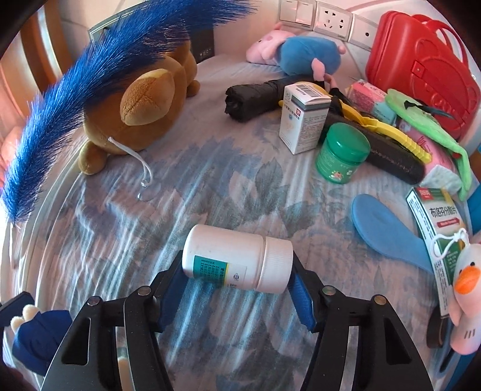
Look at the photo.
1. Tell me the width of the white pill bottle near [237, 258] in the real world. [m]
0.030
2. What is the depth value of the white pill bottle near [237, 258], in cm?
8.9
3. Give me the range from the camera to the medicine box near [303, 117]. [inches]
5.1
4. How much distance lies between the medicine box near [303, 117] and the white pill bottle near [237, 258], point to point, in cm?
11.7
